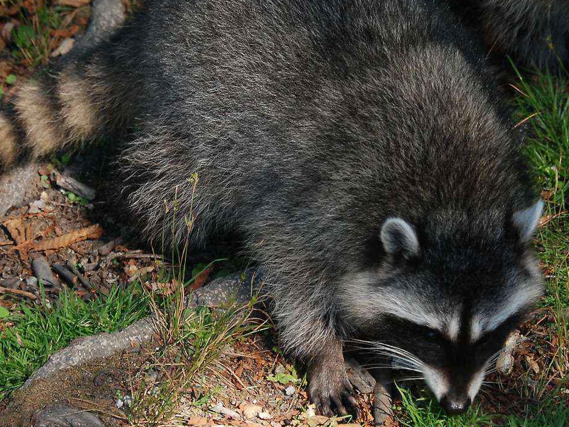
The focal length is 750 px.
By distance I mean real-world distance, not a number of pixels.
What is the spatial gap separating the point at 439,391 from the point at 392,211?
0.64 m

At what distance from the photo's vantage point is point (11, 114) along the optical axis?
3.56 meters

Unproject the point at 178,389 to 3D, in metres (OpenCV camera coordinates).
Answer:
(-0.37, 0.62, 2.68)

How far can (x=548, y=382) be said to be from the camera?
110 inches

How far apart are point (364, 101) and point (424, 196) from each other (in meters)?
0.46

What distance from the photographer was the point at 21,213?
3.59 metres

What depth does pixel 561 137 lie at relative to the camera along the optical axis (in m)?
3.33

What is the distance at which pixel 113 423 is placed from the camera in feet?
8.61

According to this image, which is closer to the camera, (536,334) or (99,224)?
(536,334)

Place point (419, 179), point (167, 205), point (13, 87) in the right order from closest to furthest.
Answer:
point (419, 179) < point (167, 205) < point (13, 87)

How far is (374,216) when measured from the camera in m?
2.72

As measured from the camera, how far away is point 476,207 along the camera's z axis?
2.61m

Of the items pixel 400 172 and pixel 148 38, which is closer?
pixel 400 172

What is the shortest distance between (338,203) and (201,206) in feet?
2.47

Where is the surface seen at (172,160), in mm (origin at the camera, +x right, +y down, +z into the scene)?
(-489, -231, 3297)

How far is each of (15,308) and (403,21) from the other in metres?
1.99

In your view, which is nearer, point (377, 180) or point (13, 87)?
point (377, 180)

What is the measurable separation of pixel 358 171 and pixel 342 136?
16cm

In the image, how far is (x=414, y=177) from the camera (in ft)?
8.82

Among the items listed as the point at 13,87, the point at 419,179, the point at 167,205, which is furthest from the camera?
the point at 13,87

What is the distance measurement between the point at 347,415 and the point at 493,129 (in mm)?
1223

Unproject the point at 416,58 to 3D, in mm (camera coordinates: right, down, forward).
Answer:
(522, -614, 2945)

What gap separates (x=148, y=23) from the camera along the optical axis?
3.31 meters
